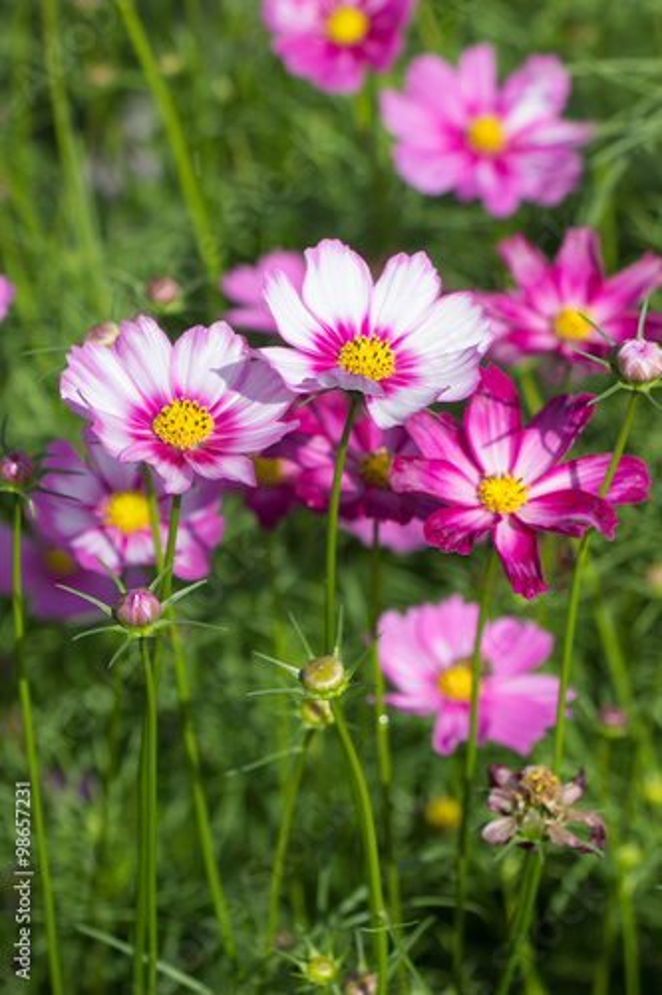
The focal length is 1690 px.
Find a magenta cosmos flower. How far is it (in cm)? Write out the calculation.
Pixel: (513, 478)
Endpoints: (396, 458), (645, 498)
Span in the image = √((645 − 396)² + (498 − 458)²) = 252 px
Actual span ≈ 7.1 cm
Distance = focal length × actual span ÷ span in the image = 1690 × 7.1 ÷ 252 = 47.6 cm
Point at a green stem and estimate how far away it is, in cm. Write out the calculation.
Pixel: (470, 779)
Endpoints: (458, 990), (490, 548)
Span in the image = √((490 − 458)² + (990 − 548)²) = 443 px
Actual span ≈ 12.4 cm
Distance = focal length × actual span ÷ span in the image = 1690 × 12.4 ÷ 443 = 47.3 cm
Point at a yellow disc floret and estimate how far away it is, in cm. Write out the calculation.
Pixel: (183, 424)
Endpoints: (152, 424), (213, 424)
Span in the image = 213 − 152 = 61 px
Actual span ≈ 1.7 cm
Distance = focal length × actual span ÷ span in the image = 1690 × 1.7 ÷ 61 = 47.1 cm
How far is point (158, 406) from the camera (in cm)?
47.2
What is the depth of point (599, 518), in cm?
43.6
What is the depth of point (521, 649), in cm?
58.1
